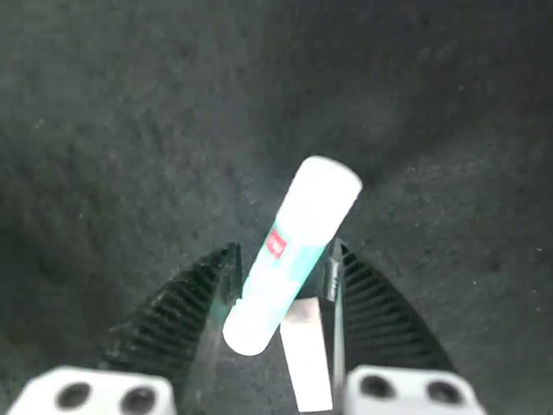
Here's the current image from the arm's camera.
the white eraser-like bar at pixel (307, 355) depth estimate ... 169mm
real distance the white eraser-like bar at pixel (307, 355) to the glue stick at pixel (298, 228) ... 70mm
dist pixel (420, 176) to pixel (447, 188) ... 11mm
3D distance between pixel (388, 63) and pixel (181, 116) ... 64mm
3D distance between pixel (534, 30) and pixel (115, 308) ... 183mm
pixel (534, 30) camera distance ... 107mm
